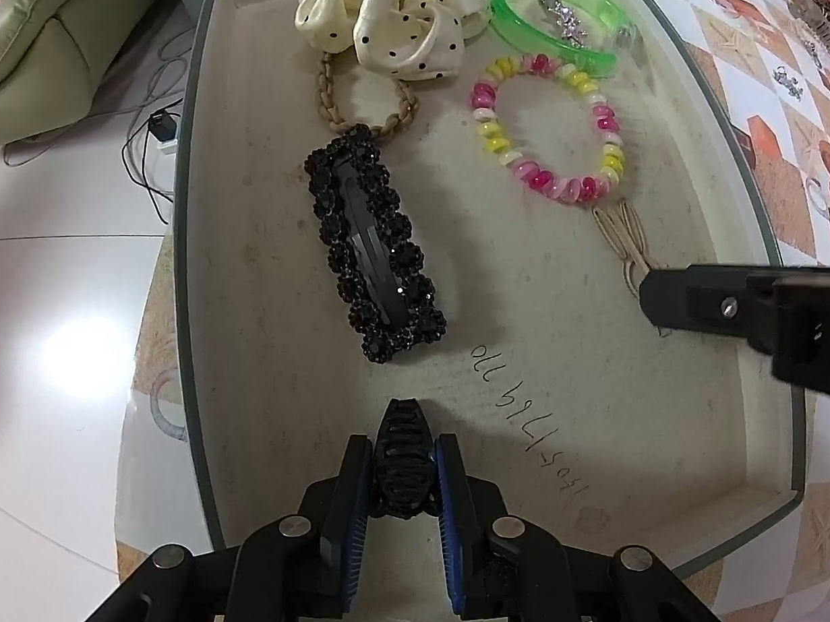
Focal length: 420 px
- Does the black beaded barrette at (x=375, y=258) surpass 39mm in width? (Y/N)
- N.
